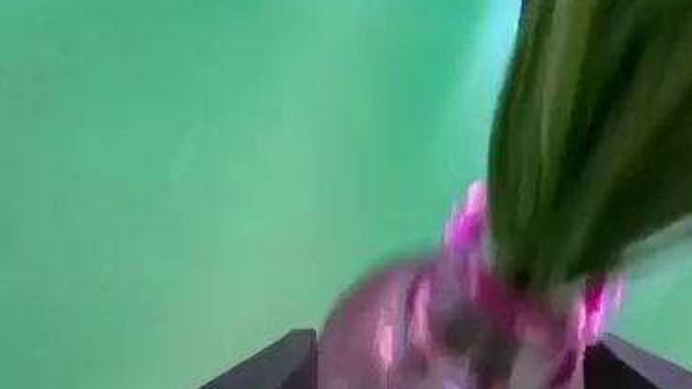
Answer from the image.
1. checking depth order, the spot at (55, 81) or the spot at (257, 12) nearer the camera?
spot at (55, 81)
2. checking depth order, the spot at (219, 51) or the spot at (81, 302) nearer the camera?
spot at (81, 302)
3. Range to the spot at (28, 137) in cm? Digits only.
27.1
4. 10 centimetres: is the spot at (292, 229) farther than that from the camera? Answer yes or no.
yes
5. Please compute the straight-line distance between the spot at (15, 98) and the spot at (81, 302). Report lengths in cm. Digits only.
11.6
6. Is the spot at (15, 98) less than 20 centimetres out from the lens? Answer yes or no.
no
